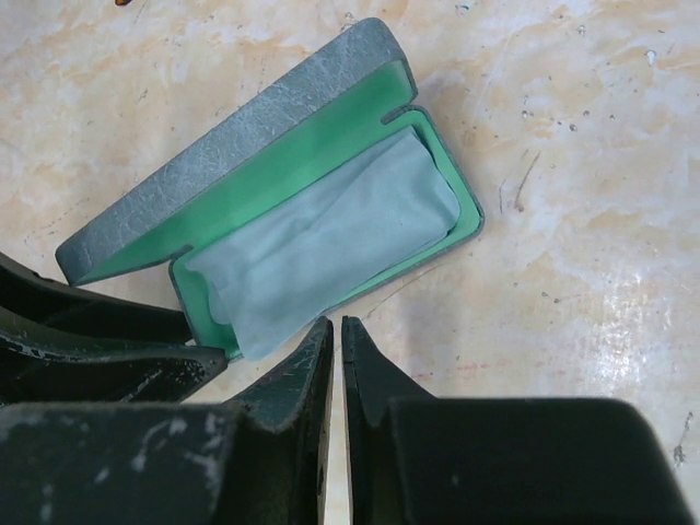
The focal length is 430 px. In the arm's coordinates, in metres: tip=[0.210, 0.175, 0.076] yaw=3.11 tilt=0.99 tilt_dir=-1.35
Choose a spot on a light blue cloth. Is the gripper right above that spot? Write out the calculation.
Light blue cloth: pixel (385, 207)
Where the gripper would land: (388, 316)
Error right in the picture ~ 0.000 m
Error up in the picture ~ 0.053 m
Picture right, in the arm's axes = (cos(yaw), sin(yaw)) = (cos(3.11), sin(3.11)) = (-1.000, 0.032)
Picture up, in the arm's axes = (-sin(yaw), cos(yaw)) = (-0.032, -1.000)
Move = error right * picture right + error up * picture up = 0.000 * (-1.000, 0.032) + 0.053 * (-0.032, -1.000) = (-0.002, -0.053) m
New position = tip + move = (0.210, 0.175) + (-0.002, -0.053) = (0.208, 0.122) m
Length of the move = sqrt((-0.002)**2 + (-0.053)**2) = 0.053 m
Lined up (within 0.02 m)? 0.053 >= 0.02, so no
